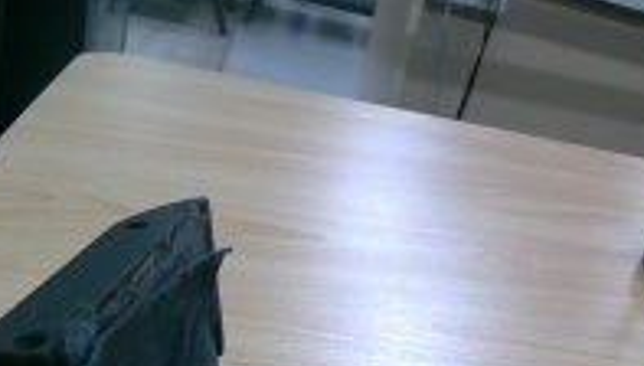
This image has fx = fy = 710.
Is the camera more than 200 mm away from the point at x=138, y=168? Yes.
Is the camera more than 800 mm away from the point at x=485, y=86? Yes.
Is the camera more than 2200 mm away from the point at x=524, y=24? No.
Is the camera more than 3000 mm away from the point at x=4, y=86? No.
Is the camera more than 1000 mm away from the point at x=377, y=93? Yes.
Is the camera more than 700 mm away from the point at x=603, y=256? No.
